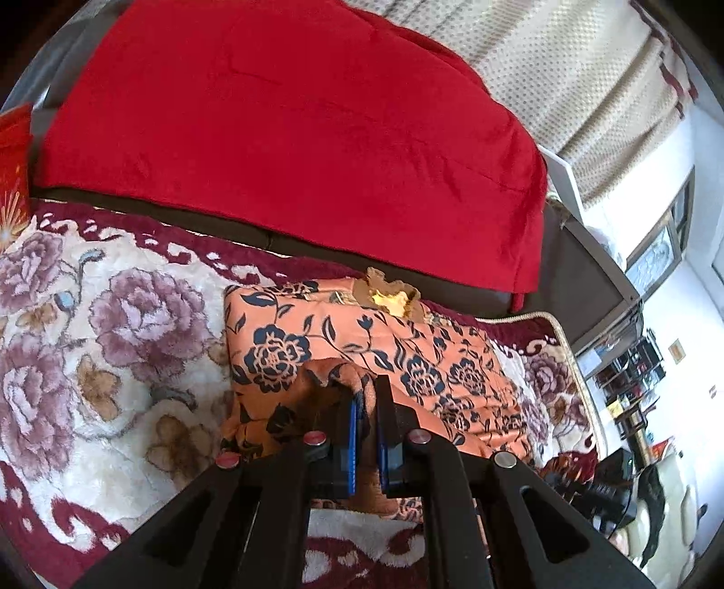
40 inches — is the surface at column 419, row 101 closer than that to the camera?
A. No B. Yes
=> B
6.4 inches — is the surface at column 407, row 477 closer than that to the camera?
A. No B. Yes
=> B
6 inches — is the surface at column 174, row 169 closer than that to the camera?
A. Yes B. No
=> B
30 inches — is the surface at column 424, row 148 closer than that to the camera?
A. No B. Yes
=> B
